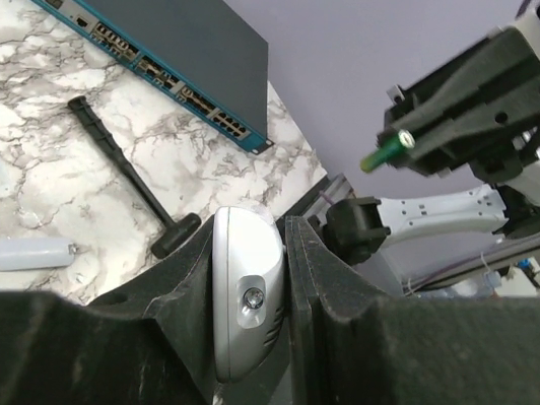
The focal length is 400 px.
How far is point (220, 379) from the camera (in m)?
0.098
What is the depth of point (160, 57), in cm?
53.9
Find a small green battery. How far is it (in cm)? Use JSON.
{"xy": [402, 142], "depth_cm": 22.7}
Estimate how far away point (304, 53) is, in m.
0.847
